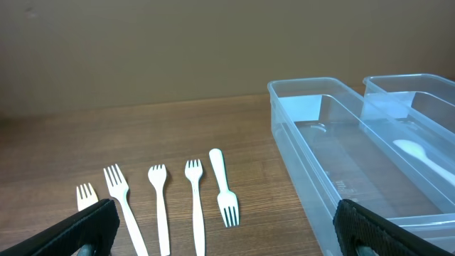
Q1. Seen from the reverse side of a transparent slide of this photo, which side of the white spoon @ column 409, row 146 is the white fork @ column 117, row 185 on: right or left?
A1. Right

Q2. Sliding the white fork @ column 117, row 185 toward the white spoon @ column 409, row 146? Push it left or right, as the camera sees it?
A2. Right

